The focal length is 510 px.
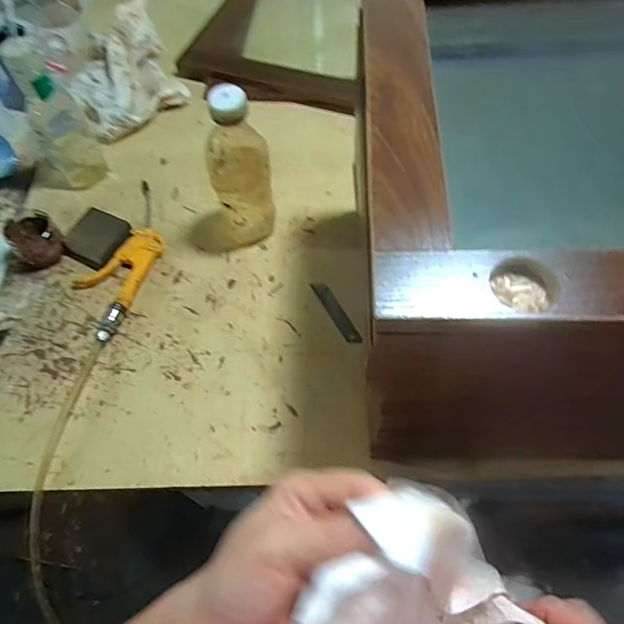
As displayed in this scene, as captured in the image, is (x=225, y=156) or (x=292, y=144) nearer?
(x=225, y=156)

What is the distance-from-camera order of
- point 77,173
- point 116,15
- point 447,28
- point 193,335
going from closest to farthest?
1. point 447,28
2. point 193,335
3. point 77,173
4. point 116,15

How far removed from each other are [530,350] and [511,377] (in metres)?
0.04

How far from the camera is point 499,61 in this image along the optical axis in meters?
0.39

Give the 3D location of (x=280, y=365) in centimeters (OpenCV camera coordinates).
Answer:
(-3.8, 6.5, 59.2)

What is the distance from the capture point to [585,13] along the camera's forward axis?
425mm

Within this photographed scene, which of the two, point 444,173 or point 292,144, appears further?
point 292,144

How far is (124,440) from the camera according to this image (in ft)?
1.81

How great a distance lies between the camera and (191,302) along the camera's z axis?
64.2 cm

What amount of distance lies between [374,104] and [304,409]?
33.1 centimetres

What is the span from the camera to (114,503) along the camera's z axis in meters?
1.38

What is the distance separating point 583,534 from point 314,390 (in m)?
1.12

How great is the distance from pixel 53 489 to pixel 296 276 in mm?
372

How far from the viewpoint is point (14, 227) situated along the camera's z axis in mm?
670

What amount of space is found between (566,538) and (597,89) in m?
1.29

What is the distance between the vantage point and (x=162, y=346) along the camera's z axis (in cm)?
61.1

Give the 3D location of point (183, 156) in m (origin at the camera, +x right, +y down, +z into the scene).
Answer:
(-0.198, -0.236, 0.779)

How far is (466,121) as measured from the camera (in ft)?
1.14

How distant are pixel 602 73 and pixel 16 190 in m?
0.78

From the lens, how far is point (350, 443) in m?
0.53

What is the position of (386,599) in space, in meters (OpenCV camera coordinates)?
(0.034, 0.132, 0.228)

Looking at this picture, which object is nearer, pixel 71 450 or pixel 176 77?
pixel 71 450

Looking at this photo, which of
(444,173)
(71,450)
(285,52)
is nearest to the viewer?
(444,173)
